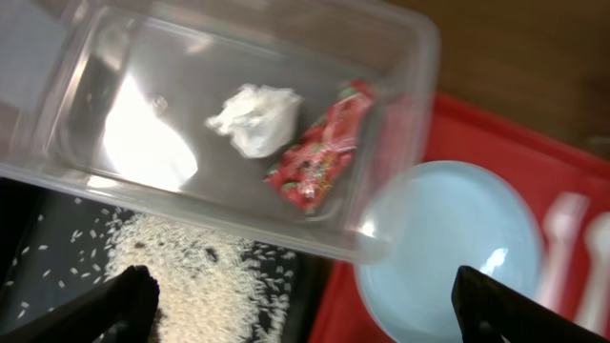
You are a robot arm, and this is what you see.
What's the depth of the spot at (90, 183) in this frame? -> 0.269 m.
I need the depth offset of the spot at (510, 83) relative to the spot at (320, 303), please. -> Around 0.057 m deeper.
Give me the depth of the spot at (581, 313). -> The camera is 0.312 m from the spot at (581, 313).
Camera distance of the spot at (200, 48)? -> It's roughly 0.308 m from the lens.
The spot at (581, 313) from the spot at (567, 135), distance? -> Roughly 0.189 m in a straight line.
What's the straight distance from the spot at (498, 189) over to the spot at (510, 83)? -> Best guess: 0.127 m.
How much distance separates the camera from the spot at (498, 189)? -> Roughly 0.315 m from the viewpoint.
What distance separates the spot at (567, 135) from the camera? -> Around 0.345 m.
